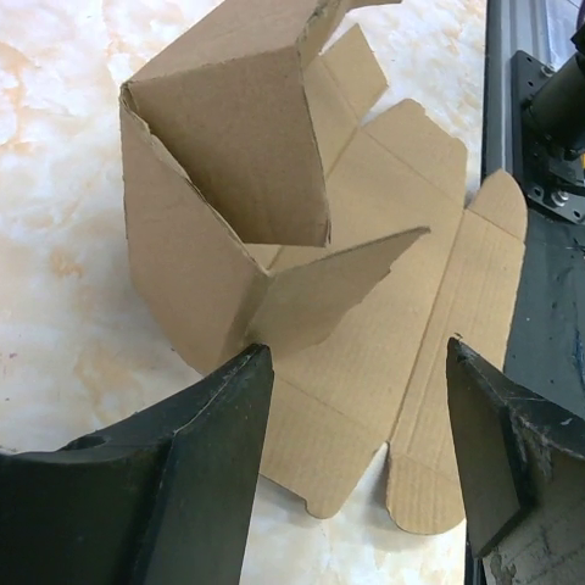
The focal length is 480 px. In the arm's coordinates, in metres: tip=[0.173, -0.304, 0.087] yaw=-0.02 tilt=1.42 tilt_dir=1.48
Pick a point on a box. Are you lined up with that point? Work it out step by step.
Box: pixel (251, 155)
Going straight down, the gripper lands at: (284, 416)
Gap right in the picture ≈ -0.048 m
Gap up in the picture ≈ 0.019 m
Picture right, in the arm's axes = (cos(yaw), sin(yaw)) = (cos(-0.02), sin(-0.02)) = (1.000, -0.020)
Picture up, in the arm's axes = (-sin(yaw), cos(yaw)) = (0.020, 1.000)
Move = gap right × picture right + gap up × picture up = -0.048 × (1.000, -0.020) + 0.019 × (0.020, 1.000) = (-0.048, 0.020) m
Goal = tip + move = (0.173, -0.304) + (-0.048, 0.020) = (0.125, -0.284) m
Length of the move = √((-0.048)² + 0.020²) = 0.052 m
Lined up (within 0.02 m)? 0.052 ≥ 0.02, so no
